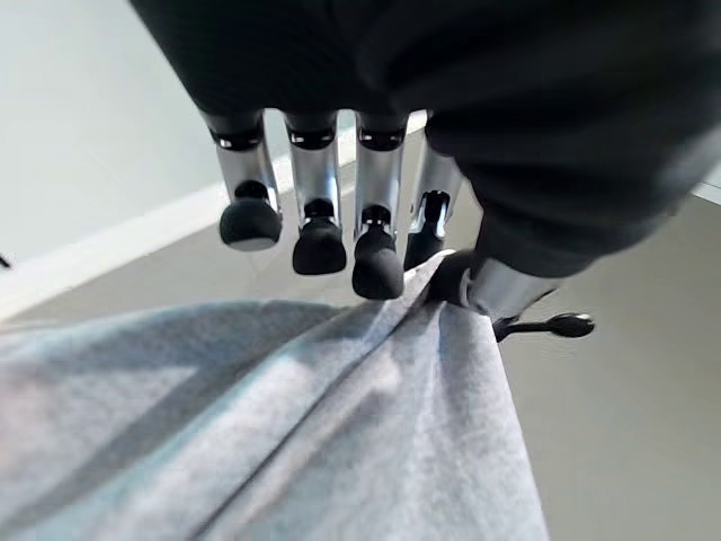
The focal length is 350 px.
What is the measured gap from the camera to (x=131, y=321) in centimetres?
10.3

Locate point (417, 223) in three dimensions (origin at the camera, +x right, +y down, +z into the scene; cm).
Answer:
(2.0, -2.7, 14.2)

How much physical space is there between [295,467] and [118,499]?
0.04 m

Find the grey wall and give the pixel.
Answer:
(631, 407)

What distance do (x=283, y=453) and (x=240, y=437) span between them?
0.036ft

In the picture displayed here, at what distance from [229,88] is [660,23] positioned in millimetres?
68

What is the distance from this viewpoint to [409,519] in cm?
7.8

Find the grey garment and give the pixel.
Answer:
(283,428)

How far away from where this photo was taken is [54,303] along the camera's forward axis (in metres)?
0.57

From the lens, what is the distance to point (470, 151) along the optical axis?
59 millimetres

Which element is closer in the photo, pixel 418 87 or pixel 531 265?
pixel 418 87

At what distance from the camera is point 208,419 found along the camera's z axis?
0.09 m

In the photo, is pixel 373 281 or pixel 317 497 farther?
pixel 373 281

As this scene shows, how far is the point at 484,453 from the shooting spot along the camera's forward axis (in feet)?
0.30

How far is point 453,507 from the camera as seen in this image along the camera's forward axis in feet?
0.28

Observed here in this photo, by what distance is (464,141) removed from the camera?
0.06 meters

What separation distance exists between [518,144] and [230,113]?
0.06 m

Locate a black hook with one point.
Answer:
(546, 327)

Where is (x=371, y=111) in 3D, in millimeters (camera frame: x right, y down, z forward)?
(1, -38, 74)

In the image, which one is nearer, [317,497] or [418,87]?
[418,87]
